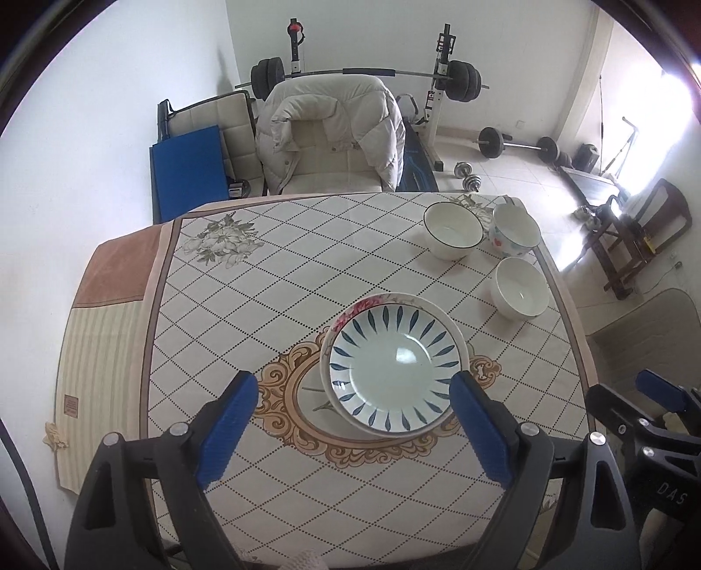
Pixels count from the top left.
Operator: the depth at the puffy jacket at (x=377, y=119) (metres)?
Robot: approx. 0.801m
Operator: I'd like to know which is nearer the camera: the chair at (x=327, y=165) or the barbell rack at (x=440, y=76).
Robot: the chair
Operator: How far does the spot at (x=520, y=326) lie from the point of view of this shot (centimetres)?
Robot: approx. 39.7cm
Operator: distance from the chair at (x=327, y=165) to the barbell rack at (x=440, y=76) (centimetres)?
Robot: approx. 117.2cm
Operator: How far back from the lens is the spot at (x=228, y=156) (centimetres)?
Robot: approx. 92.5cm
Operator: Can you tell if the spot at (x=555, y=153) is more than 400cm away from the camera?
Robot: no
